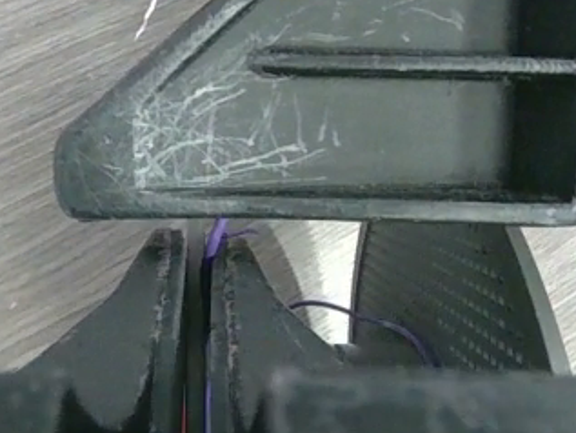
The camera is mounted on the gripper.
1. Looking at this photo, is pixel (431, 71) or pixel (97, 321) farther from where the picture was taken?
pixel (431, 71)
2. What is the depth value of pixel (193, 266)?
12.3 centimeters
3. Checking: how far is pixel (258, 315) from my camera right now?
10.0 centimeters
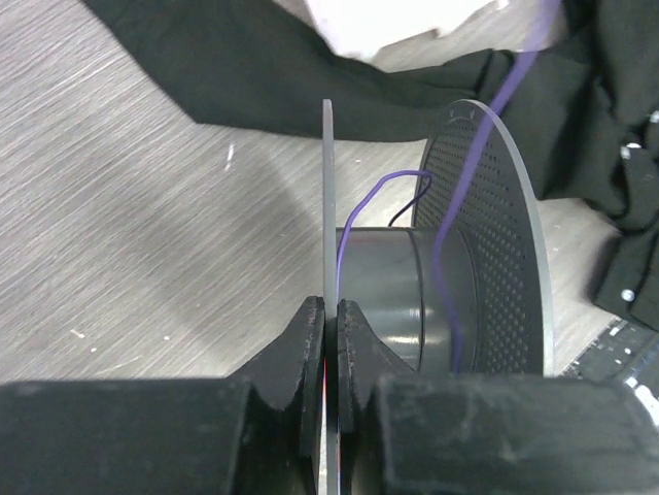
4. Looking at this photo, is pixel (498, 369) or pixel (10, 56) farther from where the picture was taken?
pixel (10, 56)
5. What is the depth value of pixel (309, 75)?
37.2 centimeters
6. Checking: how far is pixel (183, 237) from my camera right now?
37.2 centimeters
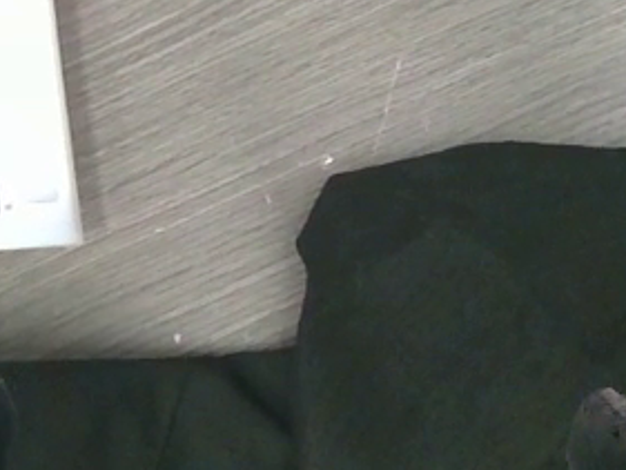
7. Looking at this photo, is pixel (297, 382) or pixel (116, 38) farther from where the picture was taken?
pixel (116, 38)
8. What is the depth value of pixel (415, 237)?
31.2 centimeters
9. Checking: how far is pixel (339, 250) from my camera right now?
31.6 centimeters
